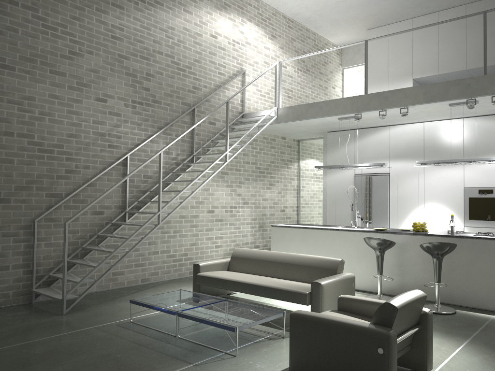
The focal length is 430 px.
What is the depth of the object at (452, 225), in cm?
659.9
